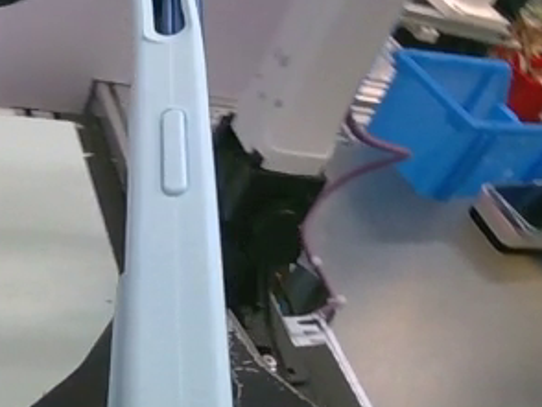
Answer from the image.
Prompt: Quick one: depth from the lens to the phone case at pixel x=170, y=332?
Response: 79 mm

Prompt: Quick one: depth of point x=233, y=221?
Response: 503 mm

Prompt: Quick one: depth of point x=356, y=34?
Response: 437 mm

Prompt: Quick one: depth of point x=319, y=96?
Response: 458 mm

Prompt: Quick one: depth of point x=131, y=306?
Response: 82 mm

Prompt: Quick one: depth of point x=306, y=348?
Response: 587 mm

